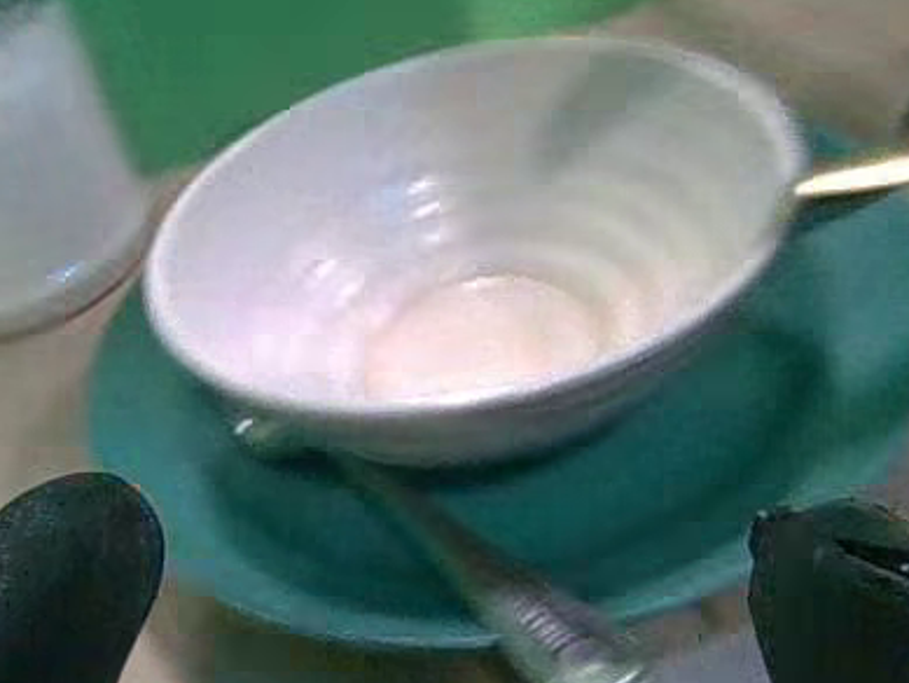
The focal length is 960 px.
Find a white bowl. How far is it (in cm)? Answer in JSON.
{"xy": [461, 253], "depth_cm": 28.0}
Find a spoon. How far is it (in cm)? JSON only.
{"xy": [585, 667], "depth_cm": 16.6}
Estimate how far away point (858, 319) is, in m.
0.229
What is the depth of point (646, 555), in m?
0.208
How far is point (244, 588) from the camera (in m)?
0.209
